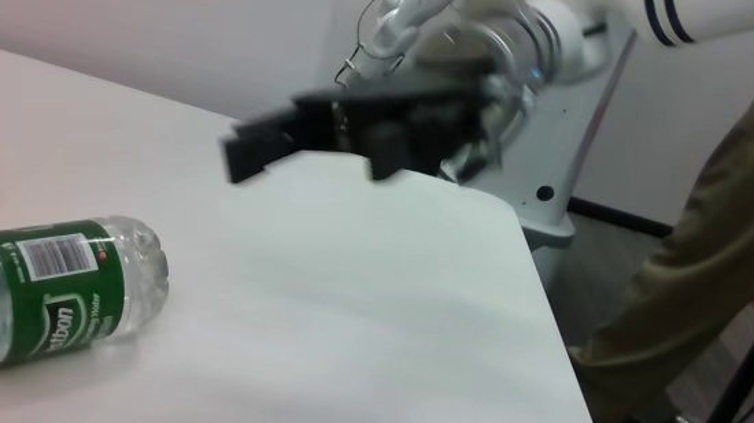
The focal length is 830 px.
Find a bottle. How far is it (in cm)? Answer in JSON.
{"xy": [41, 290], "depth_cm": 36.7}
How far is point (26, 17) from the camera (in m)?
0.78
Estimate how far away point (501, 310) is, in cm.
59.0
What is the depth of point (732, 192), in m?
1.41
